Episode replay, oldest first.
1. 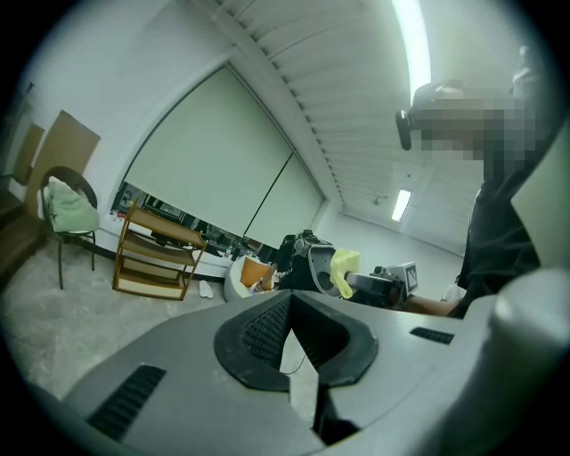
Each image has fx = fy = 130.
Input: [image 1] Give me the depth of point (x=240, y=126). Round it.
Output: 5 ft
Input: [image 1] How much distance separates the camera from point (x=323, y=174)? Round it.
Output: 9 ft
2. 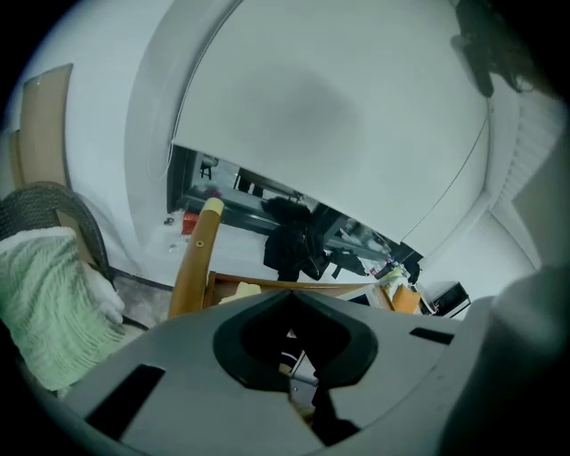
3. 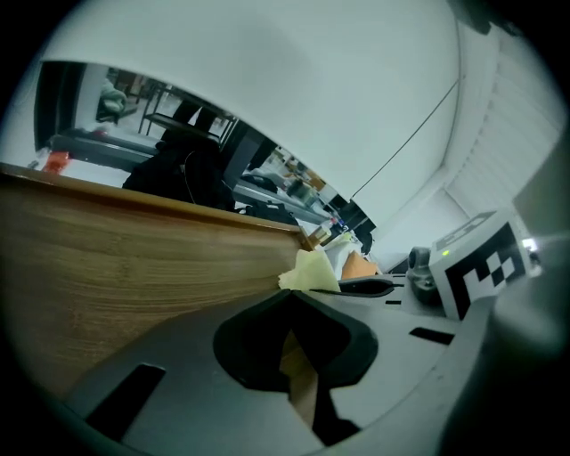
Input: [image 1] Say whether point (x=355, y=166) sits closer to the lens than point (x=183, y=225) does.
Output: no
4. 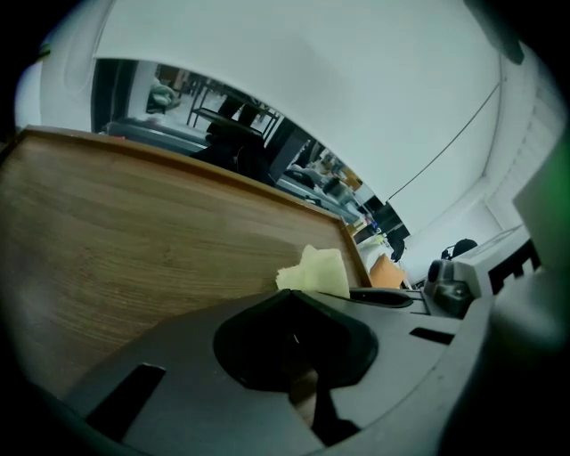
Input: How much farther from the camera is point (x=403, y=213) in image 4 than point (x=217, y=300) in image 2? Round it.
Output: 3 ft
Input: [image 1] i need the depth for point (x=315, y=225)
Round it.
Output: 12 ft
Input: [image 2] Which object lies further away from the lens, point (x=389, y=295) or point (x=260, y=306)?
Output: point (x=389, y=295)
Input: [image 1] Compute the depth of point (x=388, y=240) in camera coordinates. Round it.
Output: 10 ft
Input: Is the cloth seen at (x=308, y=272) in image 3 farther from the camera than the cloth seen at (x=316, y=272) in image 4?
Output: yes
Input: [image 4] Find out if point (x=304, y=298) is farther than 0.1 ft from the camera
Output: yes
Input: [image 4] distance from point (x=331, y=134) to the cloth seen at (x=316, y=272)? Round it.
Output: 2 ft
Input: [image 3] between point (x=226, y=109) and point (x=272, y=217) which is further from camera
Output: point (x=272, y=217)
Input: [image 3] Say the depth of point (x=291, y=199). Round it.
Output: 4 ft
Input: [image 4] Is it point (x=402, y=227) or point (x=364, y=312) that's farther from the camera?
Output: point (x=402, y=227)
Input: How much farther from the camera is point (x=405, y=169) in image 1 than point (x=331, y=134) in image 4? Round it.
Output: 4 ft
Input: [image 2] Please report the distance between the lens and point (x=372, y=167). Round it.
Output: 2 ft
